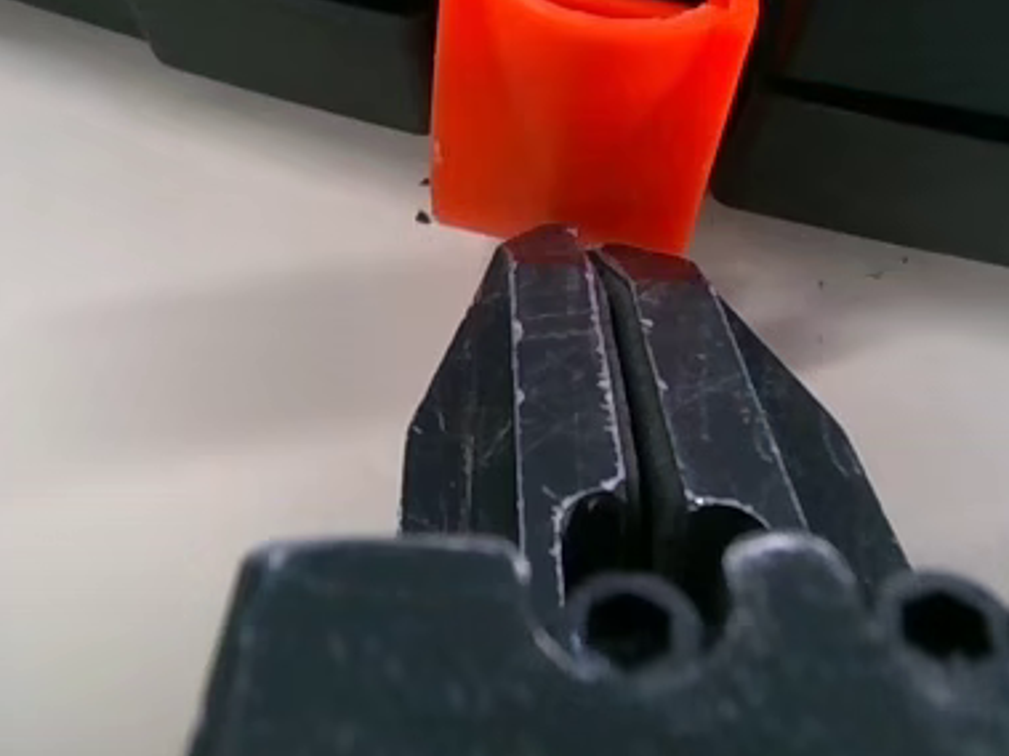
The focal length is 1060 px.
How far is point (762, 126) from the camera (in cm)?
11.2
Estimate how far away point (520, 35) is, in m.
0.09
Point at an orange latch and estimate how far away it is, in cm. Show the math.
Position in the image: (592, 83)
Edge pixels: (435, 52), (727, 116)
Apparent span = sqrt((727 - 435)^2 + (116 - 52)^2) = 299 px
Physical span: about 2.8 cm
Distance = focal length * physical span / apparent span = 1060 * 2.8 / 299 = 9.9 cm
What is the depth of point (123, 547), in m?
0.11
